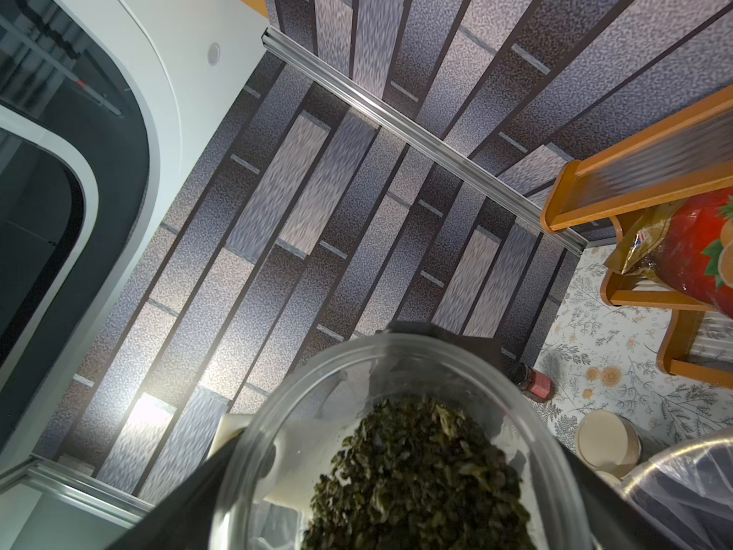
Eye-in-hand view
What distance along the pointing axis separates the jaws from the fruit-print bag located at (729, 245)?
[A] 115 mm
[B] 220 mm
B
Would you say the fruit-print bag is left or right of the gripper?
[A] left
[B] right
B
